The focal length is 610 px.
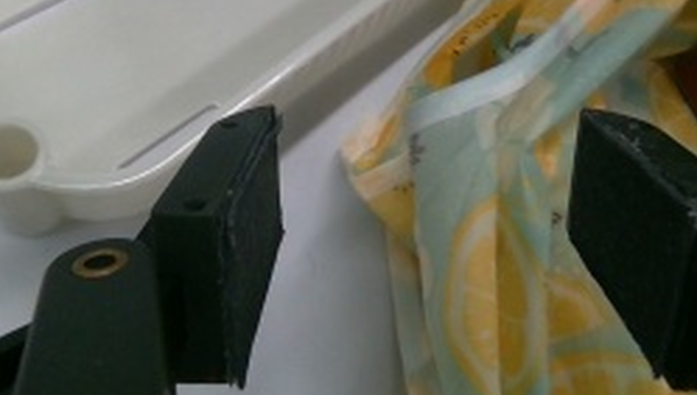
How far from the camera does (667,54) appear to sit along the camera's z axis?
0.789 feet

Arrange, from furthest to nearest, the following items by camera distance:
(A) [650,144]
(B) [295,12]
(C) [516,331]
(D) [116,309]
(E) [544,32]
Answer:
(B) [295,12]
(E) [544,32]
(C) [516,331]
(A) [650,144]
(D) [116,309]

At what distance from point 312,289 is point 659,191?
11.6 cm

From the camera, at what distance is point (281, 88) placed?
0.165 meters

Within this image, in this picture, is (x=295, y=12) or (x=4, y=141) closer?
(x=4, y=141)

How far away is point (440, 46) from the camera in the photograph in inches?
7.61

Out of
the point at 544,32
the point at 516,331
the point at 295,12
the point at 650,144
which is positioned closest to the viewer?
the point at 650,144

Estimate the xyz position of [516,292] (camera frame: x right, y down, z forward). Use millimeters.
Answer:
(36, 20, 131)

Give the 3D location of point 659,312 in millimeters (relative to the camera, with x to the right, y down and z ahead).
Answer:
(40, 15, 79)

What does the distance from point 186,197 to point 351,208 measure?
0.114 metres

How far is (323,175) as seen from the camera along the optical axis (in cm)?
19.2

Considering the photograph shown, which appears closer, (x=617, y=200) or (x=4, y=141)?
(x=617, y=200)

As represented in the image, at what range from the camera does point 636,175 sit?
8.3 cm

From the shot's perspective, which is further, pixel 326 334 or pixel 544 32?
pixel 326 334

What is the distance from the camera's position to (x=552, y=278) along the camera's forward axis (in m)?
0.146

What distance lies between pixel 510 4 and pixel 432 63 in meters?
0.031

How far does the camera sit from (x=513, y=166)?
0.442ft

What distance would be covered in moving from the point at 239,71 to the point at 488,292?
0.109m

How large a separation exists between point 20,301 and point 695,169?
15.3cm

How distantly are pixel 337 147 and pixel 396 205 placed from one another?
0.042m

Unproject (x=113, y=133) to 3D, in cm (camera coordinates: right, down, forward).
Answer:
(-6.7, -1.9, 17.5)

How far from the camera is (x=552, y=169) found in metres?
0.142

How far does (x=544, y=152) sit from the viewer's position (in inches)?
5.45
